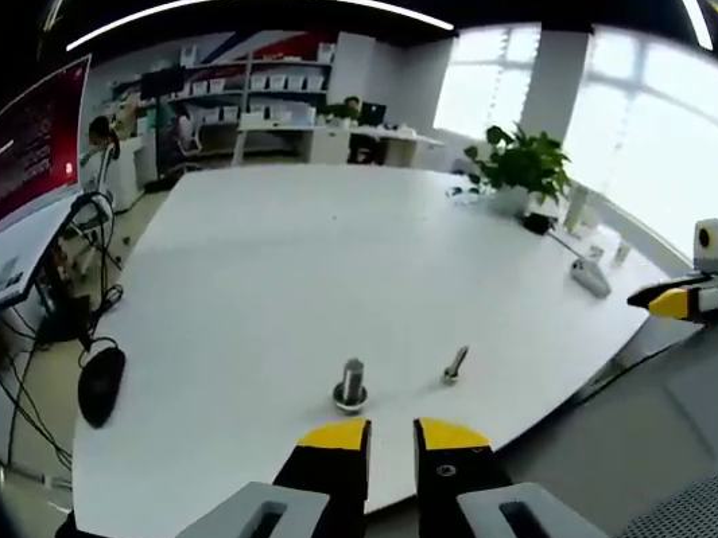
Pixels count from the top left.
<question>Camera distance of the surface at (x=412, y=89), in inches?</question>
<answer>About 180.0 inches</answer>
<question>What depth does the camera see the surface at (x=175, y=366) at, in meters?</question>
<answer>About 0.289 meters</answer>
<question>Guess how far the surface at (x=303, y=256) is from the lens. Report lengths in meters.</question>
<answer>About 0.534 meters</answer>
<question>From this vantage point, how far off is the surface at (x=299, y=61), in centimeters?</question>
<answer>About 424.8 centimeters</answer>
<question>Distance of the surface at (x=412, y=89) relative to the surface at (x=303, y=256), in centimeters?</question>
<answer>About 538.6 centimeters</answer>
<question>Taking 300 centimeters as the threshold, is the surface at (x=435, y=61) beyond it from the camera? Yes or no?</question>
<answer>Yes</answer>
